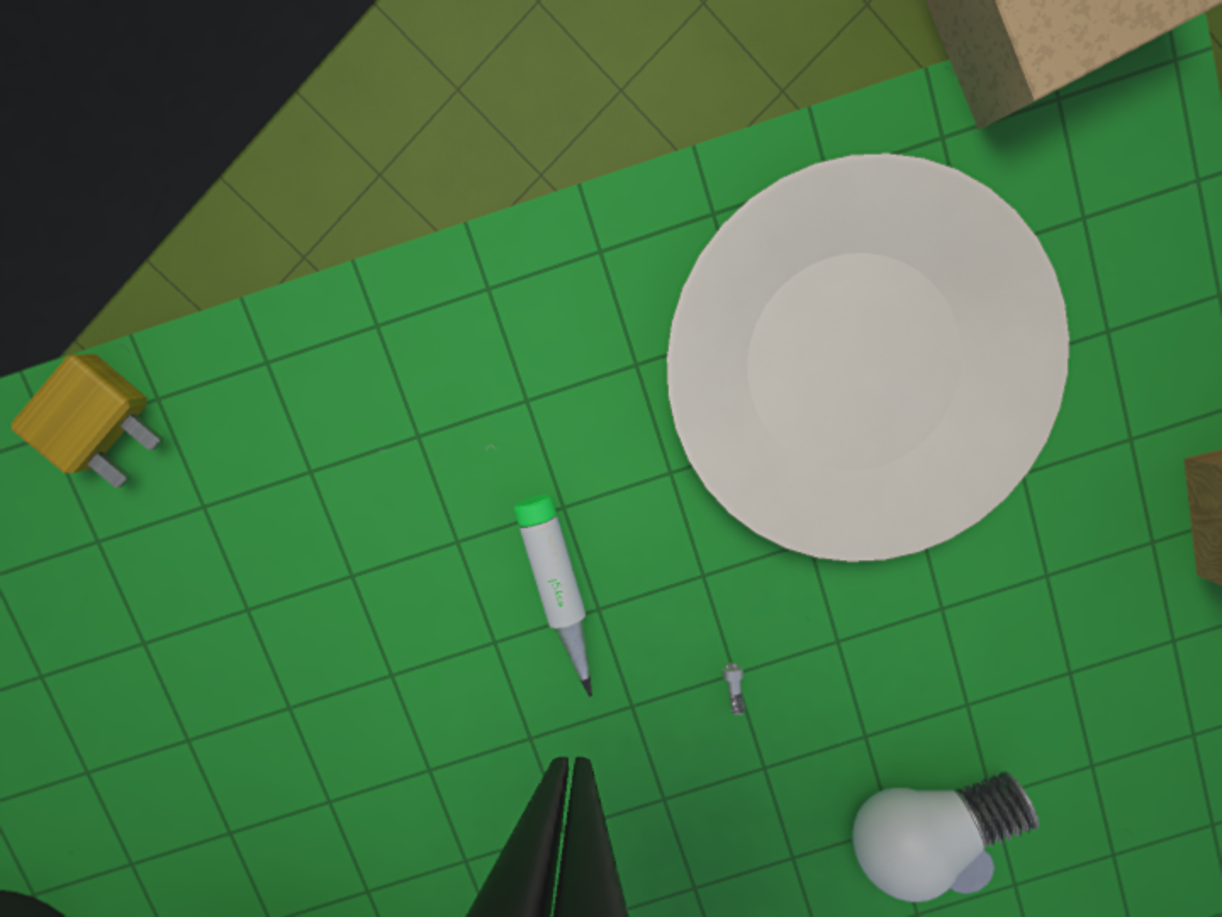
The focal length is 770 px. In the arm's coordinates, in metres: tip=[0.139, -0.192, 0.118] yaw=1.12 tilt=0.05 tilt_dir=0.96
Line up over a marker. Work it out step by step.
Marker: at (555, 579)
Where the gripper would land: (584, 500)
Gap right in the picture ≈ -0.012 m
Gap up in the picture ≈ -0.030 m
Picture right, in the arm's axes = (cos(yaw), sin(yaw)) = (cos(1.12), sin(1.12)) = (0.436, 0.900)
Picture up, in the arm's axes = (-sin(yaw), cos(yaw)) = (-0.900, 0.436)
Move = gap right * picture right + gap up * picture up = -0.012 * (0.436, 0.900) + (-0.030) * (-0.900, 0.436) = (0.022, -0.024) m
Goal = tip + move = (0.139, -0.192) + (0.022, -0.024) = (0.161, -0.216) m
Distance to move = sqrt(0.022^2 + (-0.024)^2) = 0.033 m
Already lined up (within 0.02 m)? 0.033 >= 0.02, so no
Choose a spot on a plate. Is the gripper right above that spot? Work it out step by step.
Plate: at (868, 357)
Where the gripper would land: (584, 500)
Gap right in the picture ≈ 0.121 m
Gap up in the picture ≈ 0.062 m
Picture right, in the arm's axes = (cos(yaw), sin(yaw)) = (cos(1.12), sin(1.12)) = (0.436, 0.900)
Picture up, in the arm's axes = (-sin(yaw), cos(yaw)) = (-0.900, 0.436)
Move = gap right * picture right + gap up * picture up = 0.121 * (0.436, 0.900) + 0.062 * (-0.900, 0.436) = (-0.003, 0.136) m
Goal = tip + move = (0.139, -0.192) + (-0.003, 0.136) = (0.136, -0.056) m
Distance to move = sqrt((-0.003)^2 + 0.136^2) = 0.136 m
Lined up (within 0.02 m)? 0.136 >= 0.02, so no
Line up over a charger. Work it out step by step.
Charger: at (85, 418)
Where the gripper would land: (584, 500)
Gap right in the picture ≈ -0.201 m
Gap up in the picture ≈ 0.041 m
Picture right, in the arm's axes = (cos(yaw), sin(yaw)) = (cos(1.12), sin(1.12)) = (0.436, 0.900)
Picture up, in the arm's axes = (-sin(yaw), cos(yaw)) = (-0.900, 0.436)
Move = gap right * picture right + gap up * picture up = -0.201 * (0.436, 0.900) + 0.041 * (-0.900, 0.436) = (-0.125, -0.163) m
Goal = tip + move = (0.139, -0.192) + (-0.125, -0.163) = (0.014, -0.355) m
Distance to move = sqrt((-0.125)^2 + (-0.163)^2) = 0.205 m
Already lined up (within 0.02 m)? 0.205 >= 0.02, so no
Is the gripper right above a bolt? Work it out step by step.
Bolt: at (734, 686)
Where the gripper would land: (584, 500)
Gap right in the picture ≈ 0.066 m
Gap up in the picture ≈ -0.084 m
Picture right, in the arm's axes = (cos(yaw), sin(yaw)) = (cos(1.12), sin(1.12)) = (0.436, 0.900)
Picture up, in the arm's axes = (-sin(yaw), cos(yaw)) = (-0.900, 0.436)
Move = gap right * picture right + gap up * picture up = 0.066 * (0.436, 0.900) + (-0.084) * (-0.900, 0.436) = (0.104, 0.023) m
Goal = tip + move = (0.139, -0.192) + (0.104, 0.023) = (0.243, -0.169) m
Distance to move = sqrt(0.104^2 + 0.023^2) = 0.107 m
Lined up (within 0.02 m)? 0.107 >= 0.02, so no
